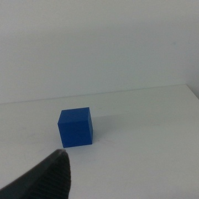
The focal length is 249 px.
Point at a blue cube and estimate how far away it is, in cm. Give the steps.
Position in the image: (75, 127)
Endpoints: (72, 109), (77, 146)
Apparent size = sqrt((77 - 72)**2 + (146 - 109)**2) = 37 px
Actual size ~ 6.9 cm
Depth = focal length * actual size / apparent size = 249 * 6.9 / 37 = 46.4 cm
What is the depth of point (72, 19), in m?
0.583
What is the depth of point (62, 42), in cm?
60.5
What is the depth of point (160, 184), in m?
0.351
